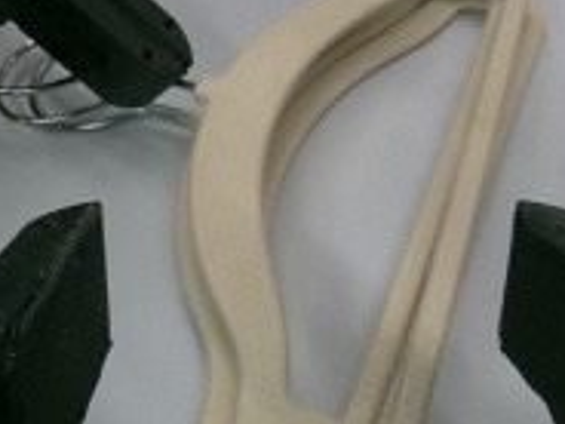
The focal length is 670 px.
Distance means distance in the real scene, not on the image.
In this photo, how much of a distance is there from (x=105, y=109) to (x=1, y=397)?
0.155 m

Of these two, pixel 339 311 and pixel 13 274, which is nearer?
pixel 13 274

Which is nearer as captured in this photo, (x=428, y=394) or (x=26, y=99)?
(x=428, y=394)

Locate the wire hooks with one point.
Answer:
[44,90]

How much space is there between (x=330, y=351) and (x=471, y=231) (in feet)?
0.152

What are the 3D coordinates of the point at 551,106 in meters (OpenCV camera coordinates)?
(0.073, -0.029, 0.187)

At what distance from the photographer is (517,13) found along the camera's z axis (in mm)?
201

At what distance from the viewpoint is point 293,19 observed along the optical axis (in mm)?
194

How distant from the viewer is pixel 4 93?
8.51 inches

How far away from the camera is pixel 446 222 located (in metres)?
0.168

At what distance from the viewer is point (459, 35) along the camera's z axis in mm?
207

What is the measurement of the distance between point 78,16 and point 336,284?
0.298ft

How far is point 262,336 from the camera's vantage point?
0.150m

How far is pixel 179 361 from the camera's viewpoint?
156mm

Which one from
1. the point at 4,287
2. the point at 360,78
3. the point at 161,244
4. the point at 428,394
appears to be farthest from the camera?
the point at 360,78

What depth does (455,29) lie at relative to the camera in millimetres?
209

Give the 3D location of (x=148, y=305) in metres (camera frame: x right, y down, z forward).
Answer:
(-0.034, 0.023, 0.166)
